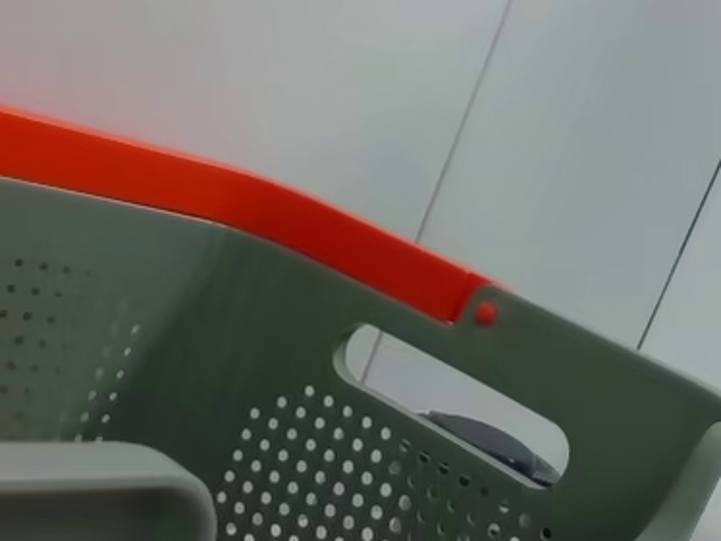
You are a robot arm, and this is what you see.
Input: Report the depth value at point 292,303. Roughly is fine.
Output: ~49 centimeters
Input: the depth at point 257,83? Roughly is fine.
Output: ~53 centimeters
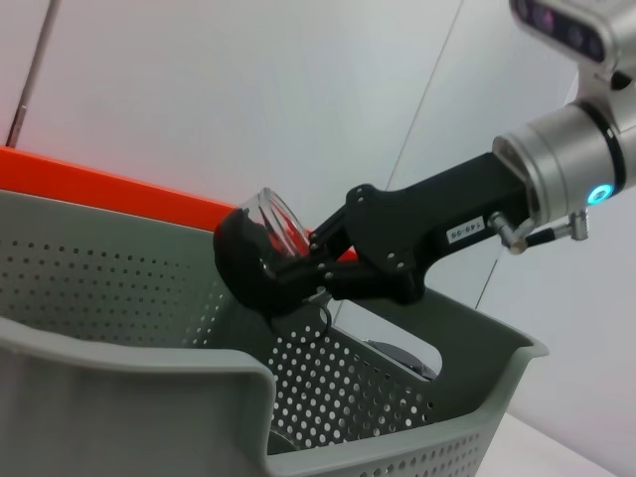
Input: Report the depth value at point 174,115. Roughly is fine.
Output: ~44 centimeters
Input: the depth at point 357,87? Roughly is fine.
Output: ~57 centimeters
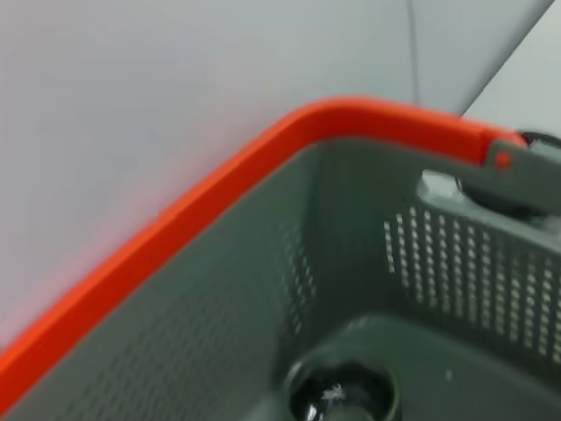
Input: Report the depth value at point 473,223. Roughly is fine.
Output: ~47 centimeters
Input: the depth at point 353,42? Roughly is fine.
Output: ~56 centimeters
